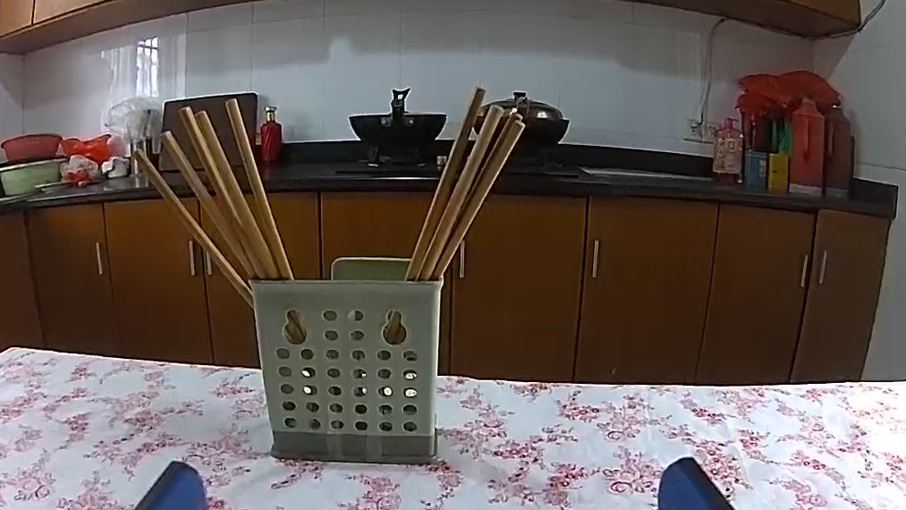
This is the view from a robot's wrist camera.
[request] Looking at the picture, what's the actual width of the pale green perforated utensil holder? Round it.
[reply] 5 inches
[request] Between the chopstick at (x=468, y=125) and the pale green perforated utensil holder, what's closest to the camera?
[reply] the chopstick
